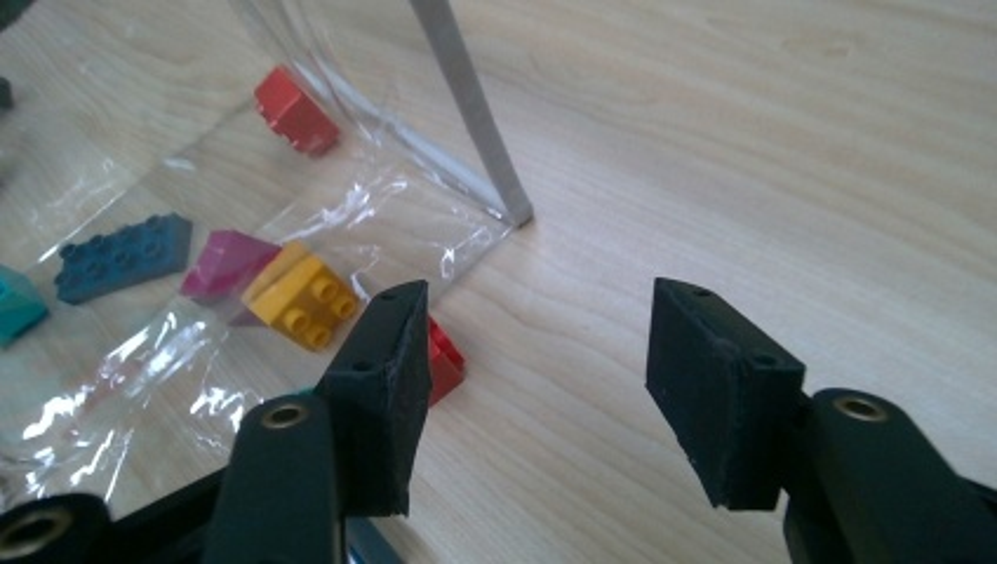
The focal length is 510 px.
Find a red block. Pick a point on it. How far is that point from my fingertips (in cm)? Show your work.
Where the fingertips would meet: at (538, 312), depth ≈ 11.2 cm
Red block: at (295, 118), depth ≈ 24.7 cm
Forward = object depth − fingertip depth = 24.7 − 11.2 = 13.5 cm
Right of the fingertips ≈ -10.7 cm
Down from the fingertips ≈ -8.6 cm
Distance = √(forward² + right² + down²) = √(13.5² + (-10.7)² + (-8.6)²) = 19.3 cm
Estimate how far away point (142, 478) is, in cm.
20.8
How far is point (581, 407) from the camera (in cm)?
18.5
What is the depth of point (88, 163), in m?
0.31
